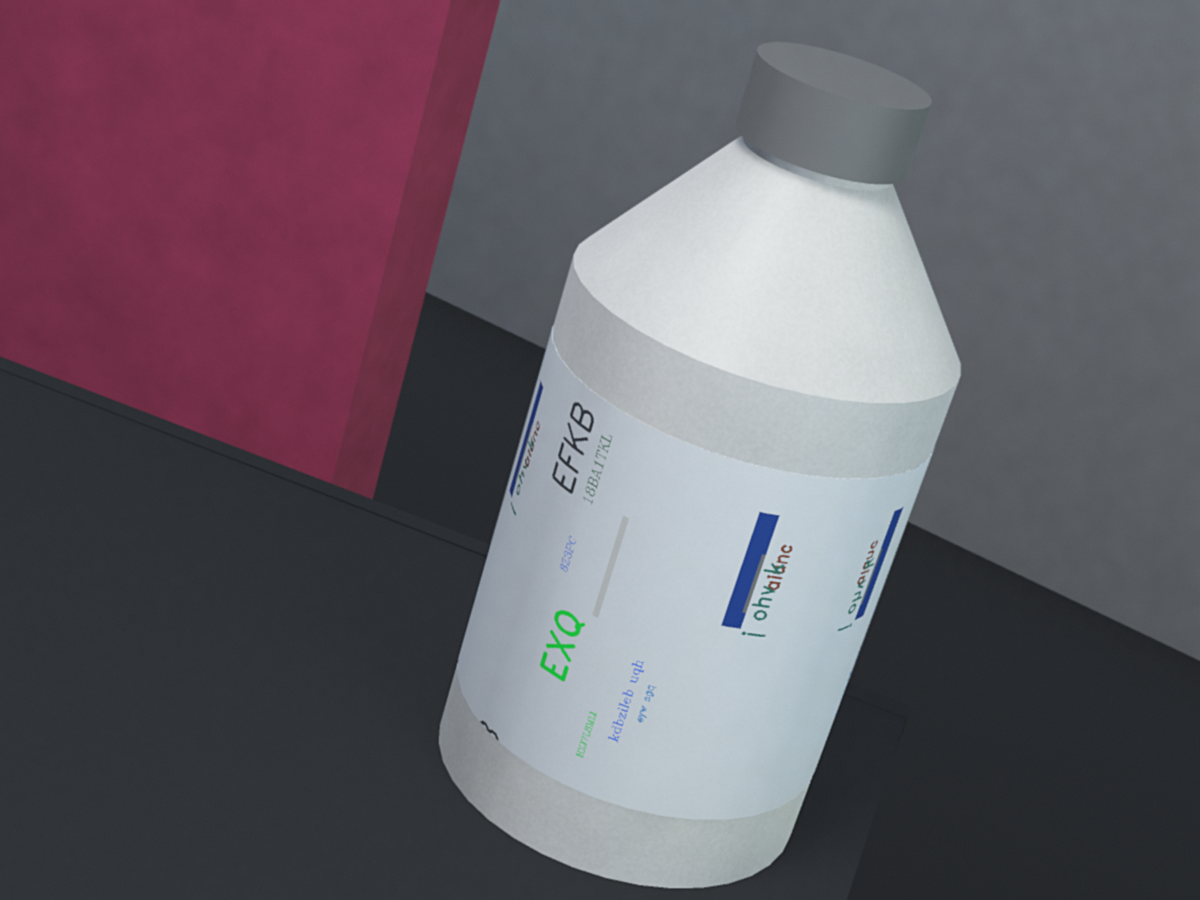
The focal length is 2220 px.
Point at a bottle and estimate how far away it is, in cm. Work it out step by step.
Location: (709, 492)
Endpoints: (568, 864), (859, 59)
Apparent size = √((859 - 568)² + (864 - 59)²) = 856 px
Physical size ≈ 14.8 cm
Depth = focal length × physical size / apparent size = 2220 × 14.8 / 856 = 38.4 cm
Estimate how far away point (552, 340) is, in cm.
38.1
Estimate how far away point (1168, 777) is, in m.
3.210
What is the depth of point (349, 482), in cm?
180.0
